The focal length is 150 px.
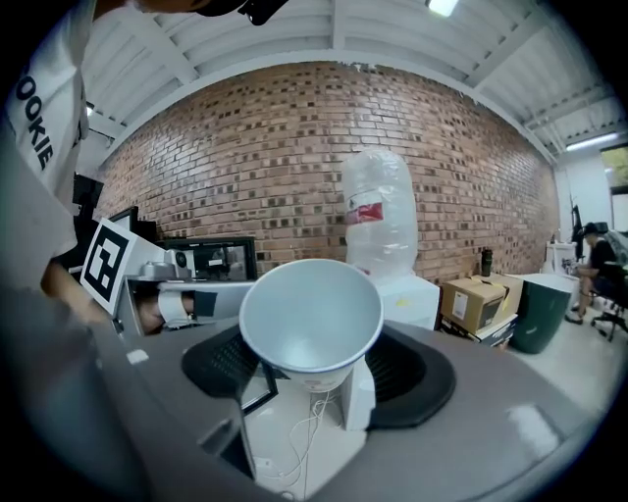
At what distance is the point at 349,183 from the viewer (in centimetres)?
48.4

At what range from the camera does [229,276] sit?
2.029 feet

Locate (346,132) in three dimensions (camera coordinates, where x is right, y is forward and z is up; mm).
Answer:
(192, 753, 694)

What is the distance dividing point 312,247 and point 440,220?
0.837 m

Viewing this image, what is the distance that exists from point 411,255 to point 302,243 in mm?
537

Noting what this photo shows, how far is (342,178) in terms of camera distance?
0.523m

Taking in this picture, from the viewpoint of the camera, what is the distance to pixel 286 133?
0.760 m

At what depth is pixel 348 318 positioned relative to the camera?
0.085m

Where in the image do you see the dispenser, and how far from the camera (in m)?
(417,299), 0.392 m

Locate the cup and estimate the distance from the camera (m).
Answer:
[311,320], 0.092 m

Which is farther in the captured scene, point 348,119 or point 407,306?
point 348,119

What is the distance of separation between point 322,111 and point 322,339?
3.721ft

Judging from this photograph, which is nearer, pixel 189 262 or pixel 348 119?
pixel 189 262

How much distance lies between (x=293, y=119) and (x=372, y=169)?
28.37 inches

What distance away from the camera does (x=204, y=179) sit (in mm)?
792

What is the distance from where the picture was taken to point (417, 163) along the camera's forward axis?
0.756 metres

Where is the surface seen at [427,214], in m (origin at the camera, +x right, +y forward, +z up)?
(0.696, 0.781, 0.208)

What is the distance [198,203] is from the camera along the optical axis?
80.4 cm

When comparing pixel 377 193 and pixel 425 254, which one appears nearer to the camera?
pixel 377 193
